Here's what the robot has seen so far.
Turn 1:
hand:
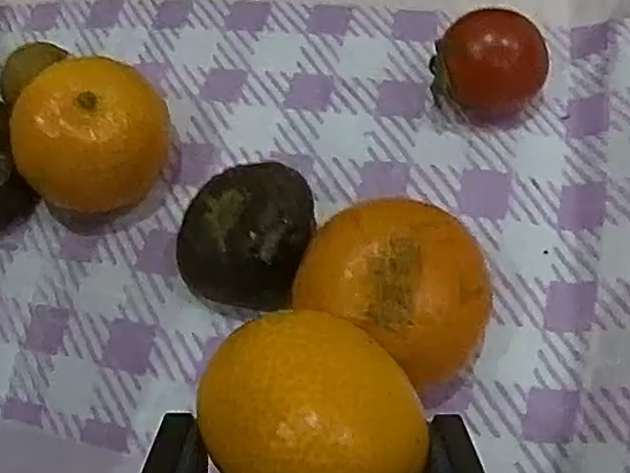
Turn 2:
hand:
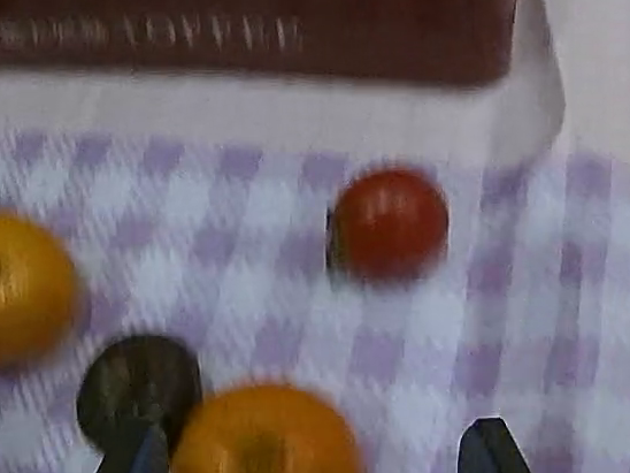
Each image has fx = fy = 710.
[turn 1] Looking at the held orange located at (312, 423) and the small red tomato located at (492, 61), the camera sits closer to the held orange.
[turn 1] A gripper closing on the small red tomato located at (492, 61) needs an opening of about 0.028 m.
